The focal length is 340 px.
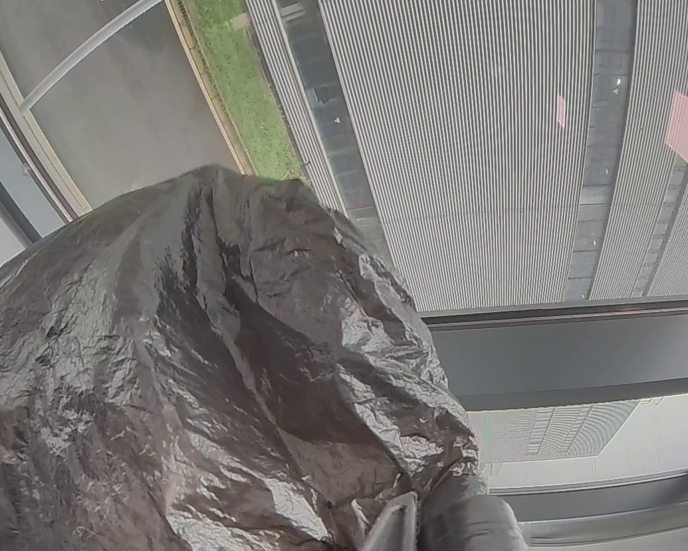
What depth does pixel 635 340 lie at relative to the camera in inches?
18.96

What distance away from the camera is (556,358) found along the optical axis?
51.7 cm

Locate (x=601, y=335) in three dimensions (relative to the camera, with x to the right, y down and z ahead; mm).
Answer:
(470, 101, 516)

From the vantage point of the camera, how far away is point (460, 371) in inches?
22.60

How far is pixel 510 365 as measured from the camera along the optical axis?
21.22 inches

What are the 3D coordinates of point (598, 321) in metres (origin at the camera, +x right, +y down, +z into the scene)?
(0.484, 0.079, 0.543)

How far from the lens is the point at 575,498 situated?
1.524 metres

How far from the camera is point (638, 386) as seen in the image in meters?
0.430

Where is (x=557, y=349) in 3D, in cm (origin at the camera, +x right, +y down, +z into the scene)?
(37.9, 12.7, 53.0)

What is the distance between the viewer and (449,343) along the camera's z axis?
0.623 metres

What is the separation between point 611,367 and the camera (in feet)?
1.523

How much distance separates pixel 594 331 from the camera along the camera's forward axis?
52.9cm
